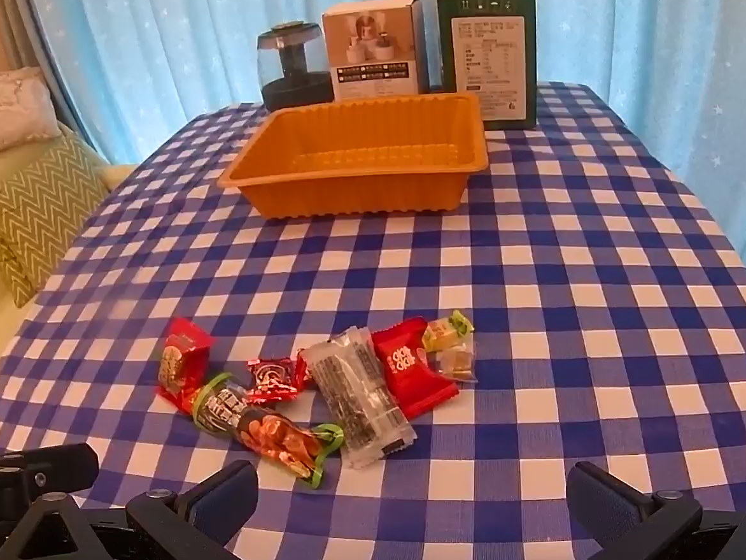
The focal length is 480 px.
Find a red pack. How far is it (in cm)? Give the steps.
Position in the image: (419, 388)
Edges: (394, 326), (432, 408)
Size in the image = sqrt((432 - 394)**2 + (408 - 326)**2) = 90 px
True size ~ 6.3 cm
Depth = focal length * true size / size in the image = 480 * 6.3 / 90 = 33.6 cm
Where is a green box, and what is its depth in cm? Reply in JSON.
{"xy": [485, 26], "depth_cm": 50.0}
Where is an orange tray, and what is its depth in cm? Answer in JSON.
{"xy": [390, 153], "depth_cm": 57.6}
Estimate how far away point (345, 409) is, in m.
0.300
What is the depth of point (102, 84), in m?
1.095
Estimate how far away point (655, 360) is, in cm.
32.7
